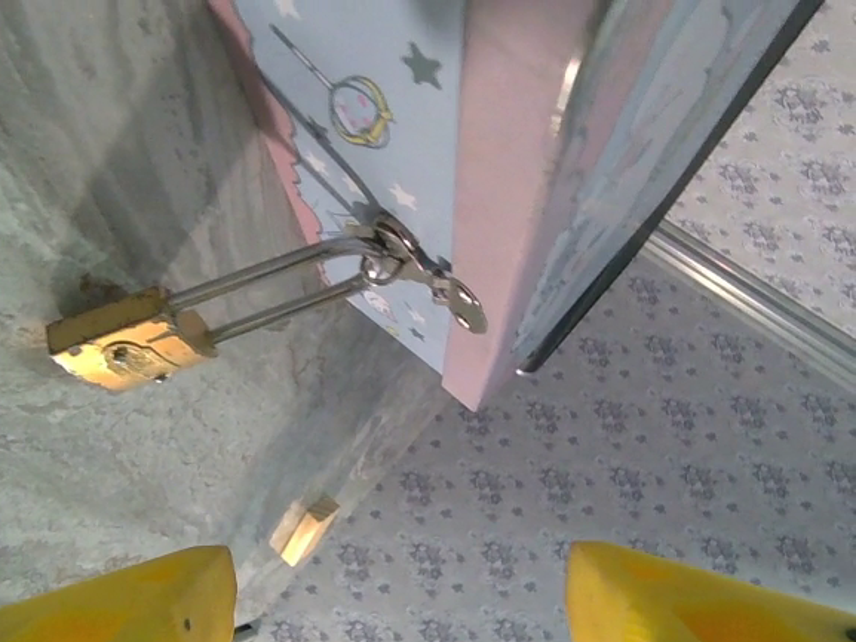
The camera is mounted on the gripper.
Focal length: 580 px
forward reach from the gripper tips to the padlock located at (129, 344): 0.043 metres.
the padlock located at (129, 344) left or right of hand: Left.
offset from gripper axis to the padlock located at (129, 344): 0.057 metres to the left, 0.021 metres up.
